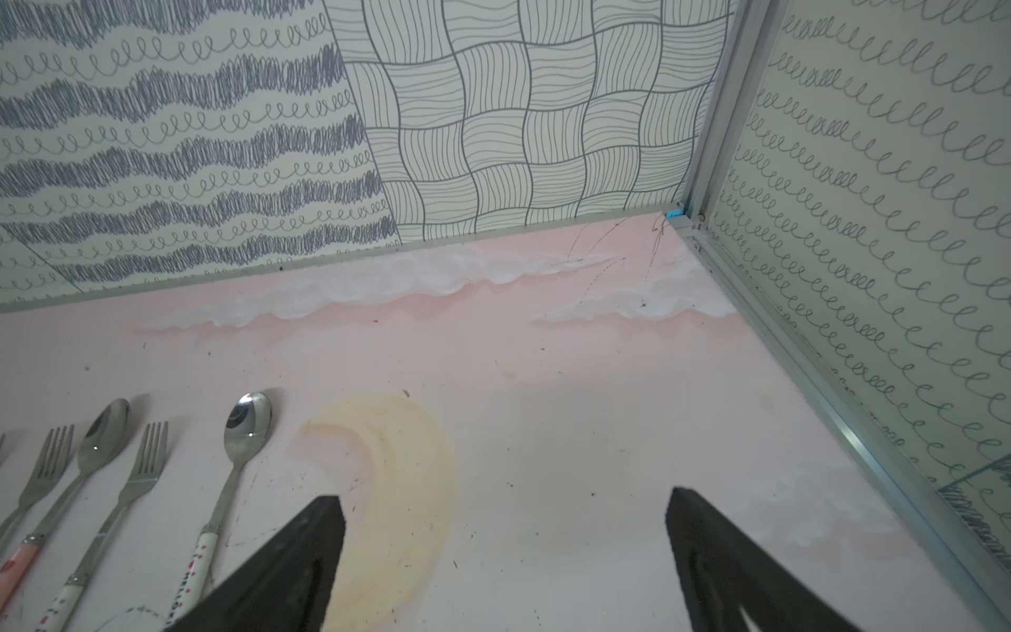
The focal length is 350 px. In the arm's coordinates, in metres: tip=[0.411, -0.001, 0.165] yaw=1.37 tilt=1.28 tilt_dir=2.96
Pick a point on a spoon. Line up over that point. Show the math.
Spoon: at (247, 426)
Where the gripper would land: (521, 615)
Error right in the picture ≈ -0.208 m
Error up in the picture ≈ 0.106 m
Picture right, in the arm's axes = (cos(yaw), sin(yaw)) = (cos(1.37), sin(1.37)) = (0.199, 0.980)
Picture up, in the arm's axes = (-sin(yaw), cos(yaw)) = (-0.980, 0.199)
Move = error right * picture right + error up * picture up = -0.208 * (0.199, 0.980) + 0.106 * (-0.980, 0.199) = (-0.145, -0.183) m
Target = tip + move = (0.411, -0.001) + (-0.145, -0.183) = (0.266, -0.184) m
Distance to move = sqrt((-0.145)^2 + (-0.183)^2) = 0.233 m
Lined up before moving (within 0.02 m)? 0.233 >= 0.02, so no
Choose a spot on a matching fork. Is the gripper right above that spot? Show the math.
Matching fork: at (149, 464)
Where the gripper would land: (521, 615)
Error right in the picture ≈ -0.288 m
Error up in the picture ≈ 0.087 m
Picture right, in the arm's axes = (cos(yaw), sin(yaw)) = (cos(1.37), sin(1.37)) = (0.199, 0.980)
Picture up, in the arm's axes = (-sin(yaw), cos(yaw)) = (-0.980, 0.199)
Move = error right * picture right + error up * picture up = -0.288 * (0.199, 0.980) + 0.087 * (-0.980, 0.199) = (-0.143, -0.265) m
Target = tip + move = (0.411, -0.001) + (-0.143, -0.265) = (0.268, -0.266) m
Distance to move = sqrt((-0.143)^2 + (-0.265)^2) = 0.301 m
Lined up (within 0.02 m)? 0.301 >= 0.02, so no
